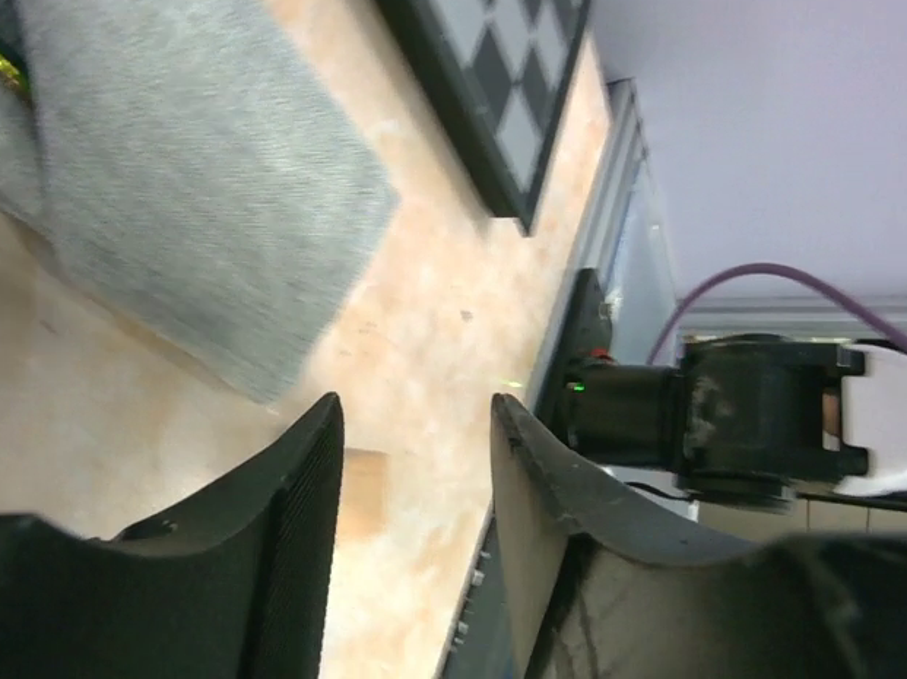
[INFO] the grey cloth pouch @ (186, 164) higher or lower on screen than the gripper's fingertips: higher
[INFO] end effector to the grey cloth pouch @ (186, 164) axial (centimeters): 3.3
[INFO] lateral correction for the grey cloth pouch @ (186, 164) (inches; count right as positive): -2.0
